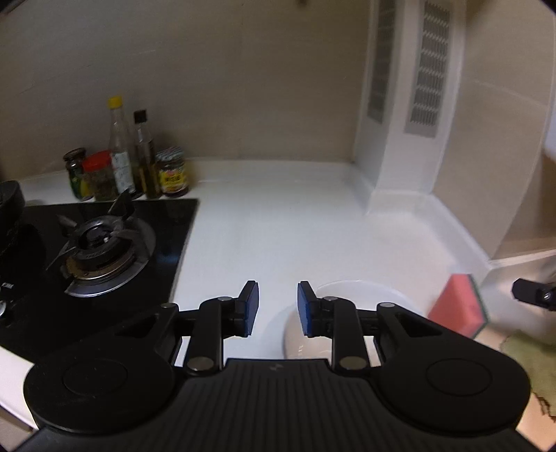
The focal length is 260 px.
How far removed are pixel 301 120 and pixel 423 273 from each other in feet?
1.370

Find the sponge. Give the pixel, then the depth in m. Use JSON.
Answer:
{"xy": [458, 306], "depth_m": 0.229}

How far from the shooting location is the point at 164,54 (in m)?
0.443

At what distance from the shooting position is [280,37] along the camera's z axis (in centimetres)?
45.4

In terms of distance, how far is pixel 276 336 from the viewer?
0.298m

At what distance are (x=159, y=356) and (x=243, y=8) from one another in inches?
24.04

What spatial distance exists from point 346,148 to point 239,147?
0.263 m

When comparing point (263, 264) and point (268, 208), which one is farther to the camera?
point (268, 208)

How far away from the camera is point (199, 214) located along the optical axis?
0.498 m

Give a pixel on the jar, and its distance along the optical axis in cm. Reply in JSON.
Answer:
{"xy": [172, 171], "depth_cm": 51.1}

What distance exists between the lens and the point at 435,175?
1.638ft

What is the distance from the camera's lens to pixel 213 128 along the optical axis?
561mm

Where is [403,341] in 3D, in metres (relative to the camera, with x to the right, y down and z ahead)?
(0.037, 0.033, 0.065)

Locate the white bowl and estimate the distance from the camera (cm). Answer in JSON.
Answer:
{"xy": [385, 294], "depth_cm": 28.4}

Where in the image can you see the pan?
(10, 205)

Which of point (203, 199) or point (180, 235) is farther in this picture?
point (203, 199)

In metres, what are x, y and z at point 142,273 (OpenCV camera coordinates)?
(-0.203, 0.068, 0.352)

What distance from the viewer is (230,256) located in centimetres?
40.7

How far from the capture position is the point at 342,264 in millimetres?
408

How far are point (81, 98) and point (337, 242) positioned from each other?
2.262ft

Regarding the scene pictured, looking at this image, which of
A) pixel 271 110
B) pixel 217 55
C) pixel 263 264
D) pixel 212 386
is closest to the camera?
pixel 212 386
